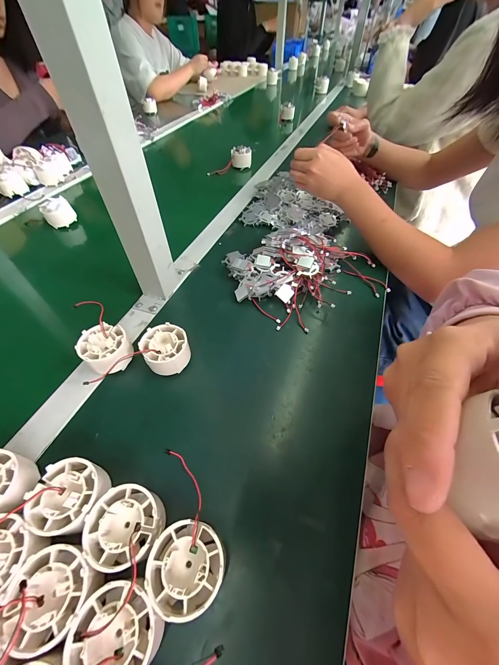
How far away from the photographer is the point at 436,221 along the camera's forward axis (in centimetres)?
81.2

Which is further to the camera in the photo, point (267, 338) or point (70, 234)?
point (70, 234)

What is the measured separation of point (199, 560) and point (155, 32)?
85.83 inches

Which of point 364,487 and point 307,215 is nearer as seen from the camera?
point 364,487

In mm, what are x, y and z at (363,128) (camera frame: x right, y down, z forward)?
(224, -401, 518)

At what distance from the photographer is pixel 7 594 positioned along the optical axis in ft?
0.56

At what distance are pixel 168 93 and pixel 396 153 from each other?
1358mm

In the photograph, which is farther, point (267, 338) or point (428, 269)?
point (428, 269)

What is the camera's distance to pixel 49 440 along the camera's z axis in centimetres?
26.7

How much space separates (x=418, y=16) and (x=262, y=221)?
63.4 centimetres

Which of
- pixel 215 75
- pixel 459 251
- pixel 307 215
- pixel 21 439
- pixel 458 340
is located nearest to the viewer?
pixel 458 340

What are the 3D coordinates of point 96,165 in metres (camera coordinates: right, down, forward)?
(-0.151, -0.164, 0.259)

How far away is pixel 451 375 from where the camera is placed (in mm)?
104

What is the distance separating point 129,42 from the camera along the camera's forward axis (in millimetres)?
1237

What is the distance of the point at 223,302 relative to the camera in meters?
0.38

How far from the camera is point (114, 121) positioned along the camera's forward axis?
0.769 feet

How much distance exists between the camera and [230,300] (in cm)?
38.3

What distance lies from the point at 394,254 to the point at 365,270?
0.05 m

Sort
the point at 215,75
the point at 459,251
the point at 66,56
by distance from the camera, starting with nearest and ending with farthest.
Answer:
the point at 66,56 < the point at 459,251 < the point at 215,75

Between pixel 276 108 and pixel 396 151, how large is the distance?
1506 millimetres

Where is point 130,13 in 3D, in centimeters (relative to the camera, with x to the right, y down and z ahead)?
(-59.3, -158.5, 131.0)

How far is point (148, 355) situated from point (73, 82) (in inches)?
9.38

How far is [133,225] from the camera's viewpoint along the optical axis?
0.30 meters
